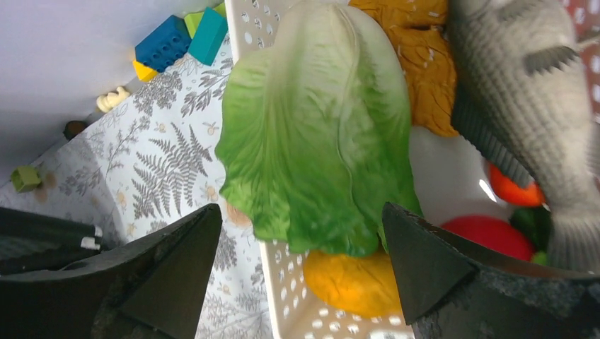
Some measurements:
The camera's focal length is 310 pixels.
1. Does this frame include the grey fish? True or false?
True.
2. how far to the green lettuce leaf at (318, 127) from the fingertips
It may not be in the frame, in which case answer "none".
2.0 inches.
